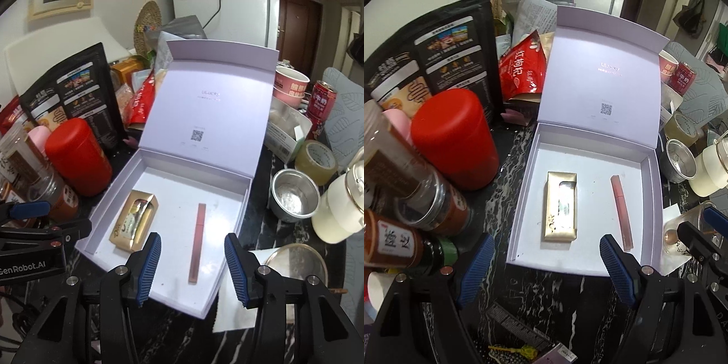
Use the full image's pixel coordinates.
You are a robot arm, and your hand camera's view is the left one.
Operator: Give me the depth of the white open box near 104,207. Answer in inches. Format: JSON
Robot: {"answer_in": 10.9}
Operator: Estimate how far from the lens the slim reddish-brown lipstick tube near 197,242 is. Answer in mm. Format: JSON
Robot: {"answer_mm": 260}
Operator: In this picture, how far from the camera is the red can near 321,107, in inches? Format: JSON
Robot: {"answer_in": 10.9}
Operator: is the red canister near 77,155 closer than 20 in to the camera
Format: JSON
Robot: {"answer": true}
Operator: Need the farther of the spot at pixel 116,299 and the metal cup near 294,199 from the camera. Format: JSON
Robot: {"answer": "metal cup near 294,199"}
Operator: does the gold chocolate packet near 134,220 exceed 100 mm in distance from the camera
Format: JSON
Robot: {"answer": true}
